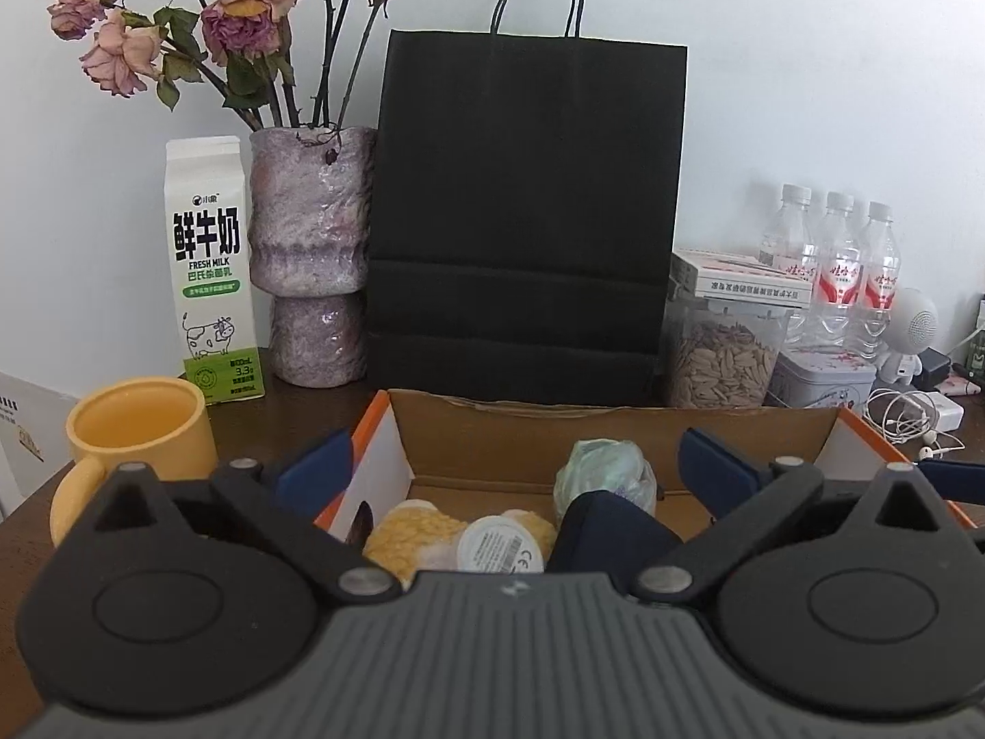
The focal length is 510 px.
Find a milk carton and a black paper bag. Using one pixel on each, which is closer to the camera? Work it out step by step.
Milk carton: pixel (209, 267), depth ≈ 37.1 cm
Black paper bag: pixel (527, 212), depth ≈ 41.3 cm
Depths: 37.1 < 41.3
Closer: milk carton
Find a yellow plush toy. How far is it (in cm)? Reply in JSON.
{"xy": [400, 534], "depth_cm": 20.5}
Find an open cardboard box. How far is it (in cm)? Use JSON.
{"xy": [609, 421], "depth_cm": 31.5}
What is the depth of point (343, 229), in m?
0.42
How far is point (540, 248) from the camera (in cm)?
41.9
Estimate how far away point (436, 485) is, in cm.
32.8
